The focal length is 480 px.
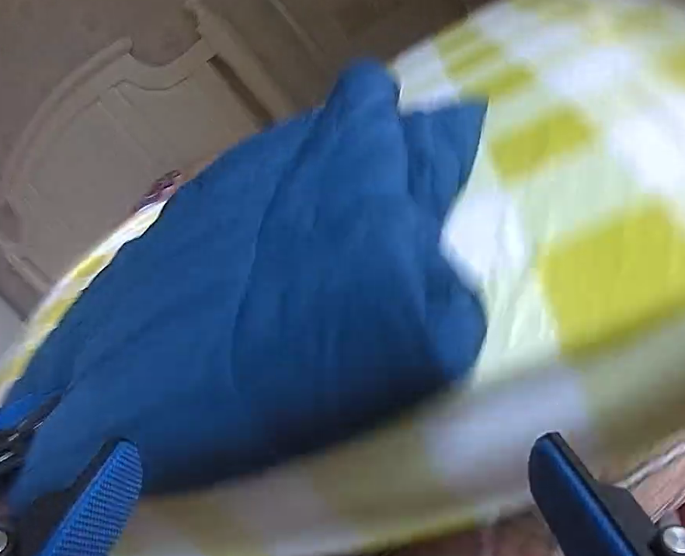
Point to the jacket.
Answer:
[276,278]

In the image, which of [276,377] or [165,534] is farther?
[165,534]

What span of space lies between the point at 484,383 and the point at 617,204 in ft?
0.294

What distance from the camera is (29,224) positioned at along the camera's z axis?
1721 mm

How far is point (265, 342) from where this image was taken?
0.167 m

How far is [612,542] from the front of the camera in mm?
65

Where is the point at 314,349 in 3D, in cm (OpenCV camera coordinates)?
(-0.9, 2.4, 15.7)

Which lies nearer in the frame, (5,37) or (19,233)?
(5,37)

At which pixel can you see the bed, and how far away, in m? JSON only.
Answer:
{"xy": [647, 168], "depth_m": 0.168}

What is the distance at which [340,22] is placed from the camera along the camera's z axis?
120.8 cm

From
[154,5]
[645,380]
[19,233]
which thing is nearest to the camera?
[645,380]

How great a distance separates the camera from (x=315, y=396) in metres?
0.155

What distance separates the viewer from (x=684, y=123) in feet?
0.562

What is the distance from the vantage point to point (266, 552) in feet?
0.665

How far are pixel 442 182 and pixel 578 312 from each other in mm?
113

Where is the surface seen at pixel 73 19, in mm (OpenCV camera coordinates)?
(-874, -868, 1239)

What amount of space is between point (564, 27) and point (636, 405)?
367 millimetres

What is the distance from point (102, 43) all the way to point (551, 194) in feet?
5.149

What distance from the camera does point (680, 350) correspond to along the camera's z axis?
121mm
